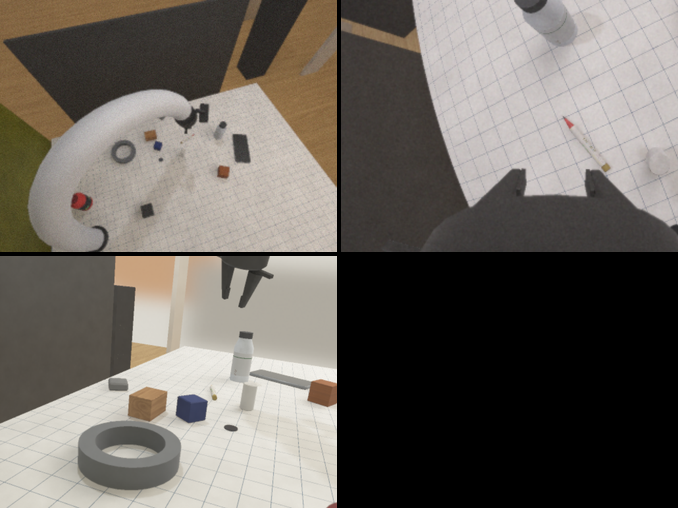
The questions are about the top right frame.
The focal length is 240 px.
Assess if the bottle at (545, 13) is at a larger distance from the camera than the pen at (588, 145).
nope
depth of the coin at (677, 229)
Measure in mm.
roughly 234 mm
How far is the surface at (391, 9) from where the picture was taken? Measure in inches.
roughly 47.3 in
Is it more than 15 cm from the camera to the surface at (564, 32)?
yep
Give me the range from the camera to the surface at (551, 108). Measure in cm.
roughly 30.8 cm
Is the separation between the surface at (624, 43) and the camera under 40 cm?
yep
